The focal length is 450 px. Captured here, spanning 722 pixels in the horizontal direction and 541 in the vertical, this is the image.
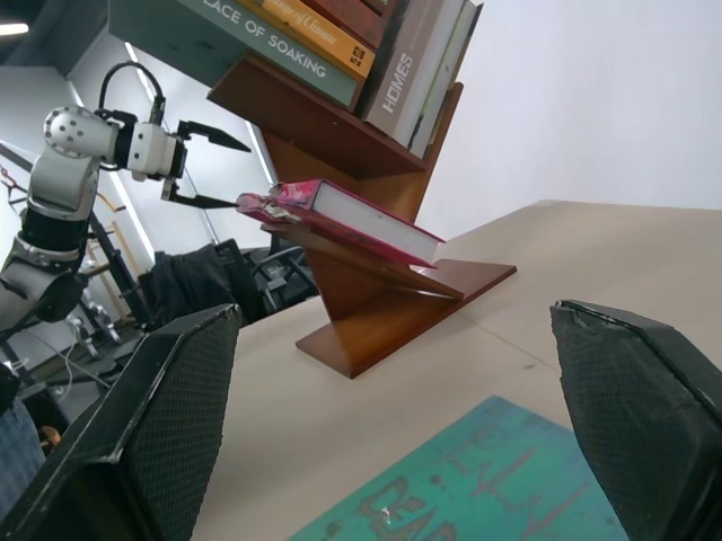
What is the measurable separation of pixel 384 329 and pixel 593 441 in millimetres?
491

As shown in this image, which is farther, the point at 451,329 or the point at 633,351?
the point at 451,329

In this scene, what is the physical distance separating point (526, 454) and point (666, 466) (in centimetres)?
24.9

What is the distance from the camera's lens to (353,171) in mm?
628

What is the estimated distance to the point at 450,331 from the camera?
0.52 meters

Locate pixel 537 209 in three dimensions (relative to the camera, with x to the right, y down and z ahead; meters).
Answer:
(0.342, -0.115, 0.830)

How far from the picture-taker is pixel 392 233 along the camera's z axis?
453 mm

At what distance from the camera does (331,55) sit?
455 millimetres

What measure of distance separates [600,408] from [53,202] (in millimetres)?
555

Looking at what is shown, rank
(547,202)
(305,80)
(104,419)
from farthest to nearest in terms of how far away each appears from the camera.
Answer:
(547,202)
(305,80)
(104,419)

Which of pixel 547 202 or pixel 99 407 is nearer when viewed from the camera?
pixel 99 407

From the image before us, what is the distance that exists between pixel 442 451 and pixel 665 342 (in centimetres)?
27.2

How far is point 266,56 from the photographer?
430 mm

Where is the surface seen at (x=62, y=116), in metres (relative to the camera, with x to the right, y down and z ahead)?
(-0.311, -0.164, 0.466)

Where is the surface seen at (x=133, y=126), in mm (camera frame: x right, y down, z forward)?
(-247, -160, 491)

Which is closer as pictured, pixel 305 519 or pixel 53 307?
pixel 305 519

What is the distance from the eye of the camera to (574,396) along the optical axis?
9.1 cm

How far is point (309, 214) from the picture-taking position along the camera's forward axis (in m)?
0.43

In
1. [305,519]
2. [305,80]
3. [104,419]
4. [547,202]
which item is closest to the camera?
[104,419]

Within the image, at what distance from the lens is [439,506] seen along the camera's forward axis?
0.27 m

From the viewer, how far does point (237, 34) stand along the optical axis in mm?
411

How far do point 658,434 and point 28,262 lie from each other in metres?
0.60

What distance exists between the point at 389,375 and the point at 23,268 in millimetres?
426
